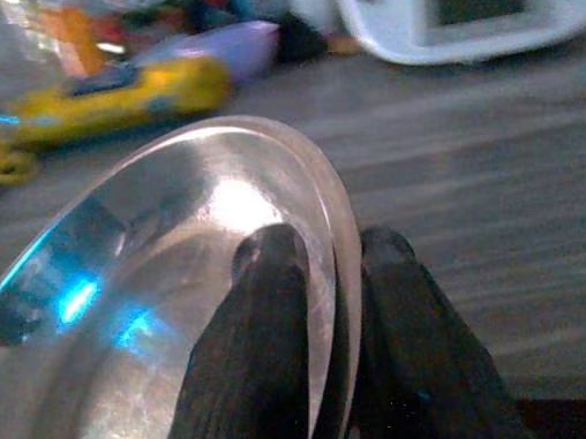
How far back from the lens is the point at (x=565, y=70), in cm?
The depth is 41.4 cm.
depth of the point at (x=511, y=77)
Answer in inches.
It's 16.9 in away.
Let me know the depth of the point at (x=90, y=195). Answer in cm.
17.6 cm from the camera.
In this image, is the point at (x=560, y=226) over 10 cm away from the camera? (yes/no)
yes
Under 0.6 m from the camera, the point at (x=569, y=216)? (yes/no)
yes
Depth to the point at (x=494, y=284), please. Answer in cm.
Maybe 21.5 cm.
